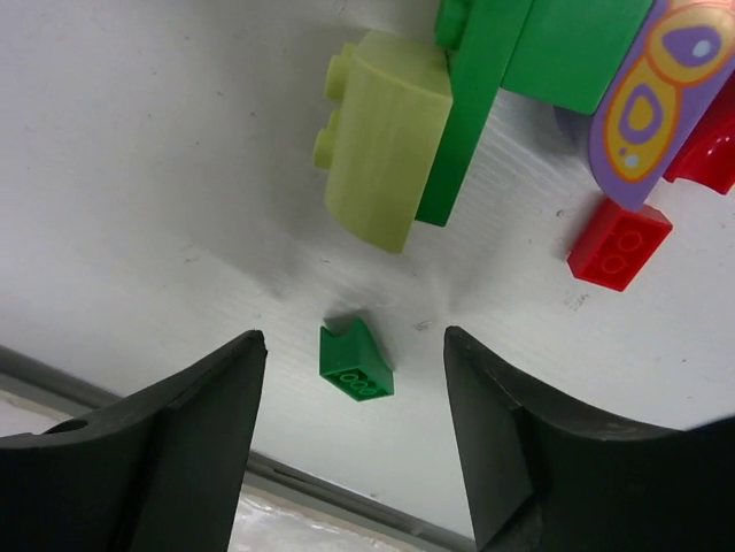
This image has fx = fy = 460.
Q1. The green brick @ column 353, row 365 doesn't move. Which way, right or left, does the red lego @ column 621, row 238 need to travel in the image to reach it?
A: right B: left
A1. B

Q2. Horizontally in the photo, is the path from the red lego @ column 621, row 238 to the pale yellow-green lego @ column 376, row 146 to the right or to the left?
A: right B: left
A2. B

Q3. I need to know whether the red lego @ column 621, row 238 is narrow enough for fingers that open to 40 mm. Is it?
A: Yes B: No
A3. A

